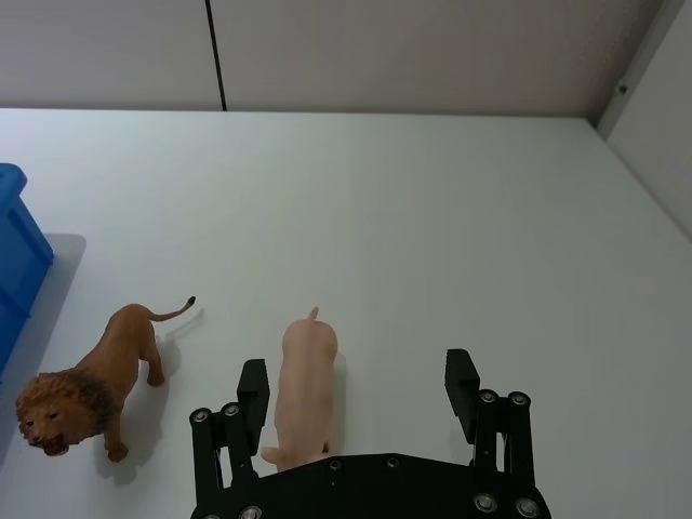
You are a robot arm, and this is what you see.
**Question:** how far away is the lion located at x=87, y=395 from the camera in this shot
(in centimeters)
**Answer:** 18.4 centimeters

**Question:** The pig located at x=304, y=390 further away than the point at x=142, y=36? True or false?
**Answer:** false

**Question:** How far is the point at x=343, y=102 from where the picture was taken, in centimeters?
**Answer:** 48.3 centimeters

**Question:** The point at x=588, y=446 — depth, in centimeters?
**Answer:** 23.8 centimeters

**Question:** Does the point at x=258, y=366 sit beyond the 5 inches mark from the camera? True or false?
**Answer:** true

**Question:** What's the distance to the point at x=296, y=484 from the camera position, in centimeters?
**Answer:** 10.8 centimeters

